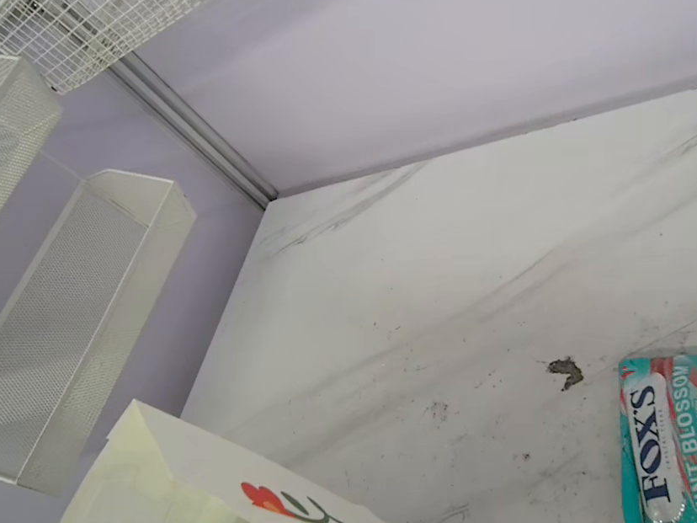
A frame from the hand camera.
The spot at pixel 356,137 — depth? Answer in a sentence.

The spot at pixel 356,137 is at a depth of 78.6 centimeters.

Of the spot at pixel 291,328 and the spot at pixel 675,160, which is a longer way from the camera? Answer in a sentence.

Of the spot at pixel 291,328 and the spot at pixel 675,160, the one with the larger depth is the spot at pixel 291,328.

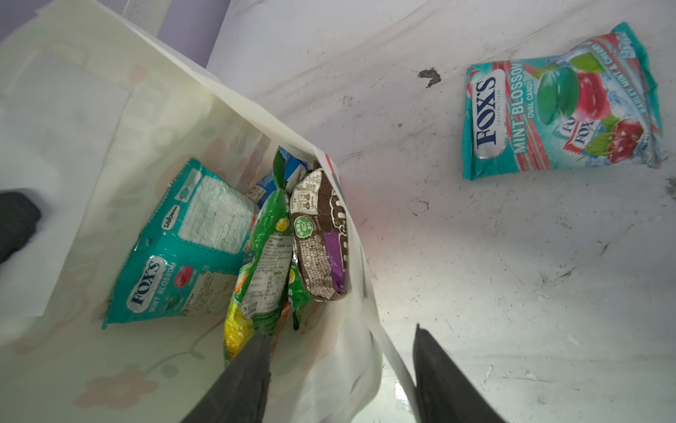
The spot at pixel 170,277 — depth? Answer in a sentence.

The spot at pixel 170,277 is at a depth of 20.7 centimeters.

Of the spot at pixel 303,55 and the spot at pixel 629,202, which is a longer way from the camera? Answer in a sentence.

Of the spot at pixel 303,55 and the spot at pixel 629,202, the one with the larger depth is the spot at pixel 303,55.

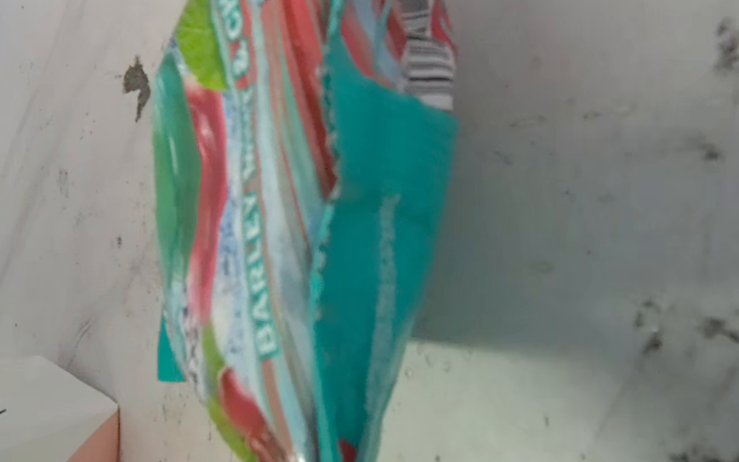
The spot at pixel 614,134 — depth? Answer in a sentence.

The spot at pixel 614,134 is at a depth of 10.8 centimeters.

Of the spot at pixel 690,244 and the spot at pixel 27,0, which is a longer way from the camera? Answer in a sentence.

Of the spot at pixel 690,244 and the spot at pixel 27,0, the one with the larger depth is the spot at pixel 27,0.

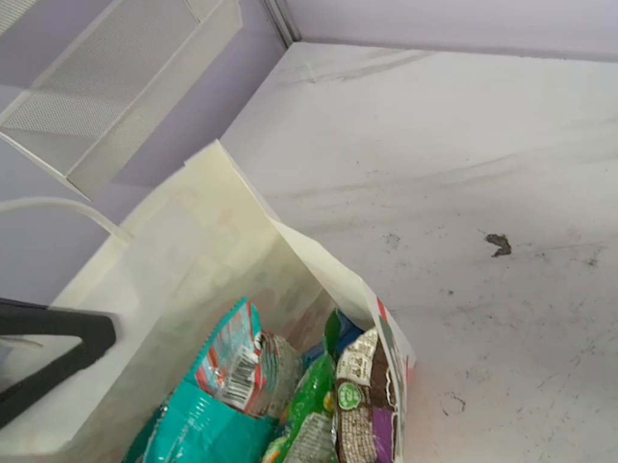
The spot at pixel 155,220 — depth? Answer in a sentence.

The spot at pixel 155,220 is at a depth of 22.7 centimeters.

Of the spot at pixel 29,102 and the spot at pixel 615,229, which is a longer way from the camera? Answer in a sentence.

Of the spot at pixel 29,102 and the spot at pixel 615,229, the one with the larger depth is the spot at pixel 29,102.

